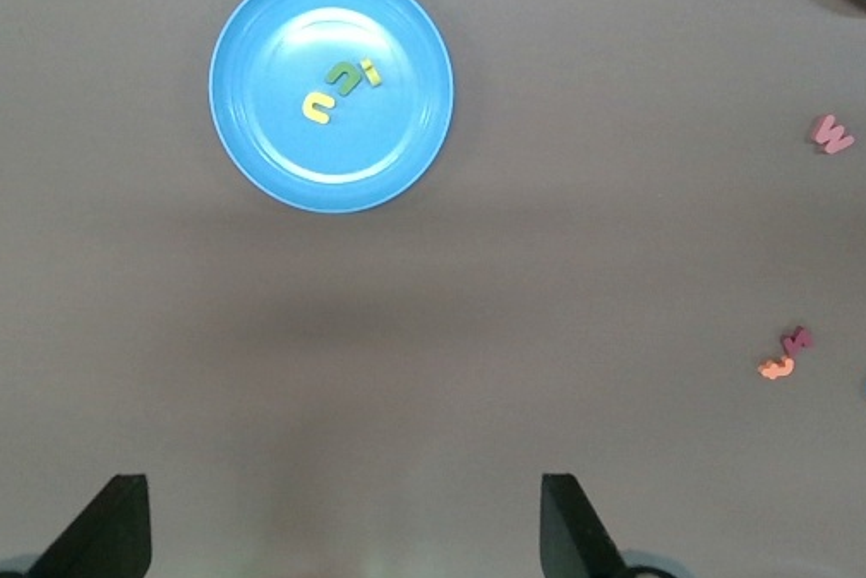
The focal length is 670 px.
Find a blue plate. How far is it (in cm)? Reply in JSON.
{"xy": [333, 71], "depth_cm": 55.0}
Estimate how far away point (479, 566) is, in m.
0.697
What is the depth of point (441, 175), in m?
0.584
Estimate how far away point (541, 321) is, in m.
0.624
